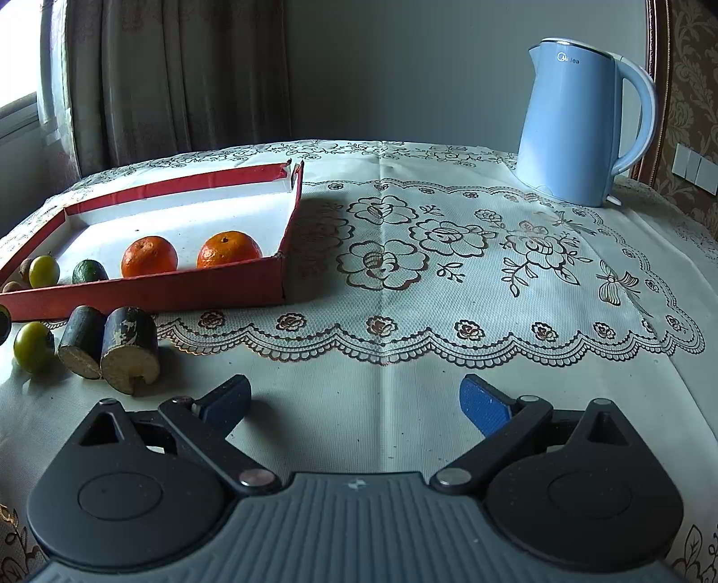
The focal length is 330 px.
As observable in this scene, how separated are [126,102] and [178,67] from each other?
0.199 meters

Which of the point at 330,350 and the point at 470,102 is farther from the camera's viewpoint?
the point at 470,102

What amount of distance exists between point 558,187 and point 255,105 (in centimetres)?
108.3

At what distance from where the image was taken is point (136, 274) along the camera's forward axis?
0.196 m

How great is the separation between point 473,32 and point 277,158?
81.9 centimetres

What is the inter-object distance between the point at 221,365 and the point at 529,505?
0.525 ft

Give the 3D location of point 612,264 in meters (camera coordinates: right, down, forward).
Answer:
(0.244, -0.032, 0.250)

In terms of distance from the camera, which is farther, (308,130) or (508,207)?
(308,130)

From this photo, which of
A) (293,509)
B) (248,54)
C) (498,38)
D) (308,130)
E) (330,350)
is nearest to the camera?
(293,509)

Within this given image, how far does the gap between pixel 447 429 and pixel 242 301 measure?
0.139m

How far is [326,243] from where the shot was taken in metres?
0.266

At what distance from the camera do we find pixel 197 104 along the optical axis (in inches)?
31.37

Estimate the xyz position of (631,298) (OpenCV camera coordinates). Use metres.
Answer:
(0.229, 0.000, 0.210)

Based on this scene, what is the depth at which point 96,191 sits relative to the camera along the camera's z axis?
1.443 ft

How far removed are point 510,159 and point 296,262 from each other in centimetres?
47.2

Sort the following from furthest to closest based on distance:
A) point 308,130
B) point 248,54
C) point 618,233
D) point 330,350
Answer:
point 308,130
point 248,54
point 618,233
point 330,350

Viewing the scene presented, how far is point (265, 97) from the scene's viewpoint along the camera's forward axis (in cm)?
108.0

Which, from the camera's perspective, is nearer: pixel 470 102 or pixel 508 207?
pixel 508 207

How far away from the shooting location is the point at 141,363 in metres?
0.144

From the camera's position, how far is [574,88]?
11.78 inches

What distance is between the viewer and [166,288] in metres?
0.184

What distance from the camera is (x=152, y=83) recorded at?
2.093ft

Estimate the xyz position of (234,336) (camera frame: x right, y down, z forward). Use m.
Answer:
(-0.070, 0.022, 0.185)
